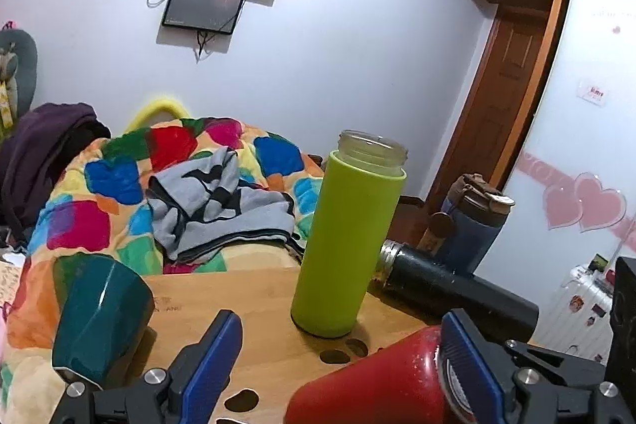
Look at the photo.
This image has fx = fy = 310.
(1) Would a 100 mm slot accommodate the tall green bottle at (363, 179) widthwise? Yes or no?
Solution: Yes.
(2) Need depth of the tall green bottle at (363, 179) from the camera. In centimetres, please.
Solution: 21.1 cm.
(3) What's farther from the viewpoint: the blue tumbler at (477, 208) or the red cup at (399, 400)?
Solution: The blue tumbler.
